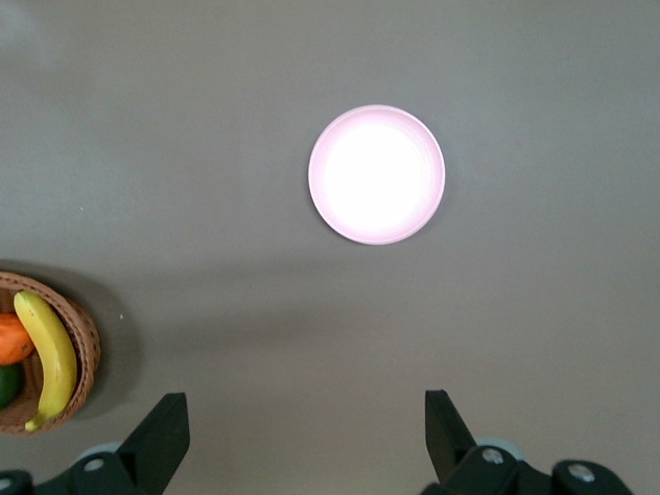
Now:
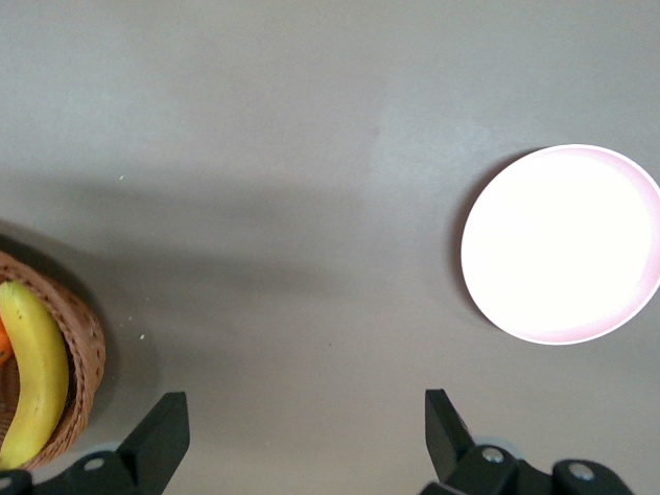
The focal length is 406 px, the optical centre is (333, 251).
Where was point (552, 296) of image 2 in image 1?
[385, 210]
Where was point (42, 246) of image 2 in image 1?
[38, 271]
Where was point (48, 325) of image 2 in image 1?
[52, 317]
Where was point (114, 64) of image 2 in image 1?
[59, 135]
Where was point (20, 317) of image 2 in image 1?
[32, 315]
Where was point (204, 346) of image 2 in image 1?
[165, 311]
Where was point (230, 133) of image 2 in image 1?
[146, 160]
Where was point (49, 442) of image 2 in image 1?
[71, 400]
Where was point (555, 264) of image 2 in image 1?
[379, 188]
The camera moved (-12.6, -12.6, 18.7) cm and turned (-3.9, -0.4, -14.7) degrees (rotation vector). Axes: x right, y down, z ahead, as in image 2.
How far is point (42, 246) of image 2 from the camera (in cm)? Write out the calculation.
Match in image 1: (38, 271)
Lens distortion: small
With the camera's turn undone = (38, 271) rotated by (3.9, 0.4, 14.7) degrees = (49, 168)
Disparity in y = 168 − 246 = -78 px
Pixels from centre = 168 − 251 = -83 px
Depth = (focal length × move down − pixels from centre × move ahead) ÷ disparity = (406 × (-12.6) − (-83) × 18.7) ÷ (-78) = (-5115.6 − (-1552.1)) ÷ (-78) = -3563.5 ÷ (-78) = 45.7 cm
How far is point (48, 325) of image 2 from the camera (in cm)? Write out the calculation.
Match in image 1: (52, 317)
Lens distortion: small
With the camera's turn undone = (52, 317) rotated by (3.9, 0.4, 14.7) degrees = (53, 217)
Disparity in y = 217 − 325 = -108 px
Pixels from centre = 217 − 251 = -34 px
Depth = (focal length × move down − pixels from centre × move ahead) ÷ disparity = (406 × (-12.6) − (-34) × 18.7) ÷ (-108) = (-5115.6 − (-635.8)) ÷ (-108) = -4479.8 ÷ (-108) = 41.5 cm
